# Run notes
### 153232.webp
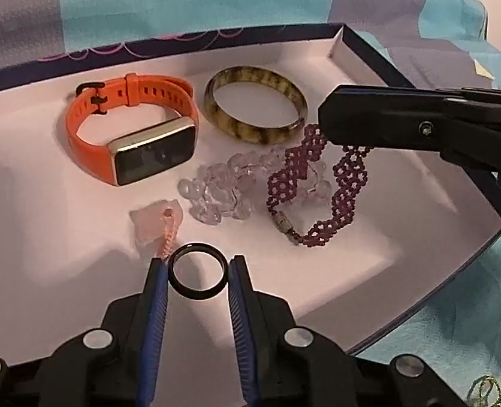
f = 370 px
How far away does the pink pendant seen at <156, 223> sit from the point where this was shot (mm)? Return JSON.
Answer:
{"answer_mm": 154}
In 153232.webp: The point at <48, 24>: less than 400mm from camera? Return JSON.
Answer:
{"answer": true}
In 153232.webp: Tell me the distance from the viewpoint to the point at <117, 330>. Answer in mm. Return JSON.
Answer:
{"answer_mm": 83}
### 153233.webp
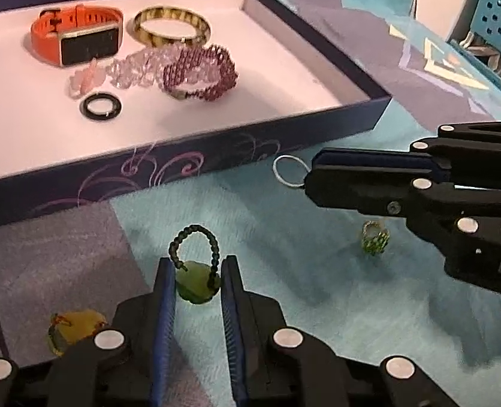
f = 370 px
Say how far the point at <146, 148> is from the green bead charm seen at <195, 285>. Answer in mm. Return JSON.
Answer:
{"answer_mm": 59}
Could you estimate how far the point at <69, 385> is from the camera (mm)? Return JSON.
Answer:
{"answer_mm": 60}
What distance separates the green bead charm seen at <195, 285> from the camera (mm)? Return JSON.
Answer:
{"answer_mm": 127}
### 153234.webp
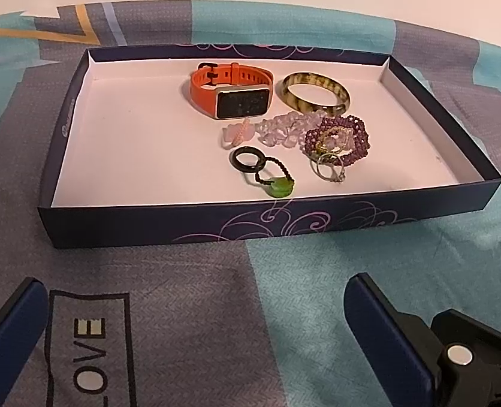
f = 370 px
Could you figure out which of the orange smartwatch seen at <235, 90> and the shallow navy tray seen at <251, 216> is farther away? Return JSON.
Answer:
{"answer": "orange smartwatch"}
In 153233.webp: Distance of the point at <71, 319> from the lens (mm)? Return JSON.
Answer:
{"answer_mm": 115}
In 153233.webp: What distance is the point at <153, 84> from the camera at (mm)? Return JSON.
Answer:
{"answer_mm": 215}
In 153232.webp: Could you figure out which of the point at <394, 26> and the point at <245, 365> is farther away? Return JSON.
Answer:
{"answer": "point at <394, 26>"}
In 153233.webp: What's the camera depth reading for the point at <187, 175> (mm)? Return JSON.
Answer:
{"answer_mm": 176}
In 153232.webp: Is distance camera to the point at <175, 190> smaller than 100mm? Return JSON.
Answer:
{"answer": false}
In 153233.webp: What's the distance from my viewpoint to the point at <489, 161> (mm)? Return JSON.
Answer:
{"answer_mm": 137}
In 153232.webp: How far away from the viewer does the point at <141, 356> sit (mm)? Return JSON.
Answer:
{"answer_mm": 75}
